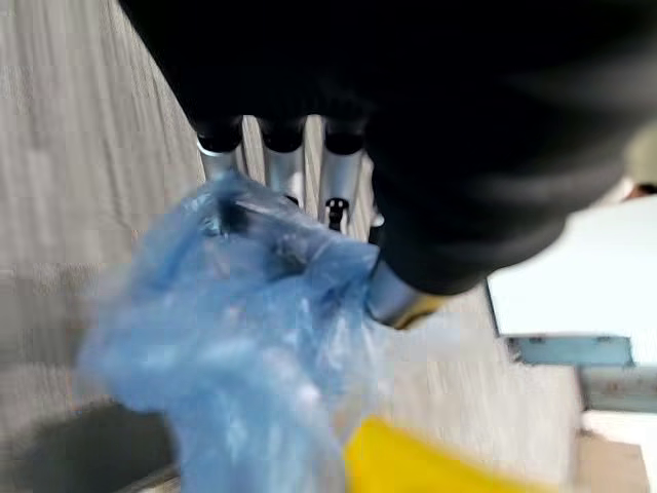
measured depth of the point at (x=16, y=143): 18.4 inches
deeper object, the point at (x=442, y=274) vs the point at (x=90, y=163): The point at (x=90, y=163)
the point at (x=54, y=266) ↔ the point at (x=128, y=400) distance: 20.1 inches
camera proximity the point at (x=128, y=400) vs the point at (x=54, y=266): The point at (x=128, y=400)
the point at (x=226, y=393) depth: 4.1 inches
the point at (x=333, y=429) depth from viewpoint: 5.1 inches
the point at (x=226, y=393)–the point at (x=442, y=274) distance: 3.0 inches
